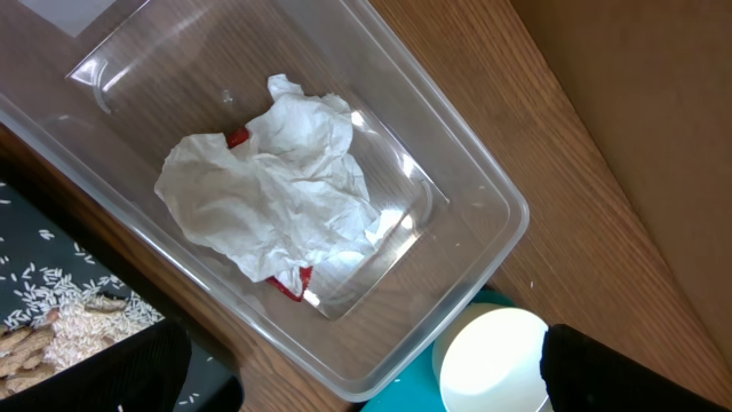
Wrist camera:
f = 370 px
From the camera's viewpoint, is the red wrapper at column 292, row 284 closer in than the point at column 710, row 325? yep
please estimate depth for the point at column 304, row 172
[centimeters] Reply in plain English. The estimated depth of the point at column 304, row 172 from the camera is 27.8 cm.
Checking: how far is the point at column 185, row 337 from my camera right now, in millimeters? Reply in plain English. The z-distance from the camera to the point at column 185, row 337 is 97 mm.
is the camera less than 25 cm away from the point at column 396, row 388 nope
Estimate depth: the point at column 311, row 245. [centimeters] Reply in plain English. The range from the camera to the point at column 311, row 245 is 27.0 cm.
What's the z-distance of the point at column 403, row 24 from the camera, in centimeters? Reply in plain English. The depth of the point at column 403, row 24 is 33.0 cm.
